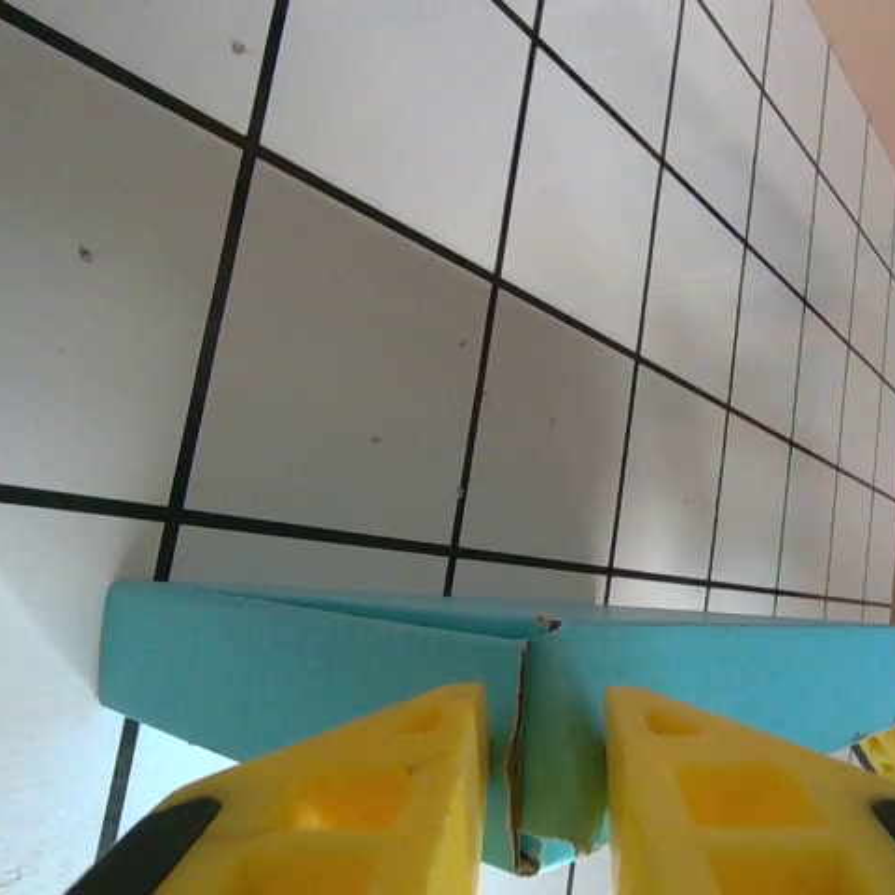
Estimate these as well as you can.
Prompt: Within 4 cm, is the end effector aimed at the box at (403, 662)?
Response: Yep.

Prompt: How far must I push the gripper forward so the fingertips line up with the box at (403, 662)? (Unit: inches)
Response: 0.4 in.

